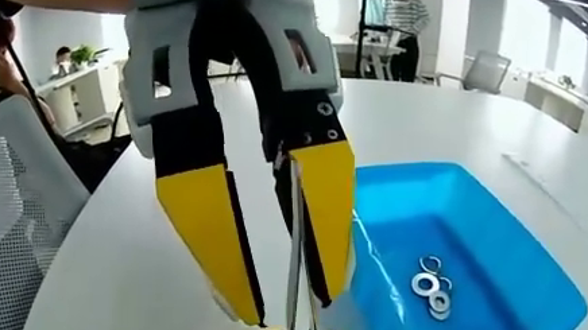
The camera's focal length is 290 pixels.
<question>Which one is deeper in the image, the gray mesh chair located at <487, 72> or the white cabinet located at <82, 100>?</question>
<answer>white cabinet</answer>
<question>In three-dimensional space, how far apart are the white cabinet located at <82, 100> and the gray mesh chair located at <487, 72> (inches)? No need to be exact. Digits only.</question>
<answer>163</answer>
